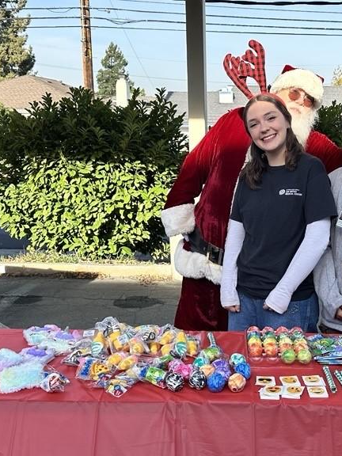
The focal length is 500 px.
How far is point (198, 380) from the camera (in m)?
1.61
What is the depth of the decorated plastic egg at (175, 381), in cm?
160.4
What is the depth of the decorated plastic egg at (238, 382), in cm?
159.8
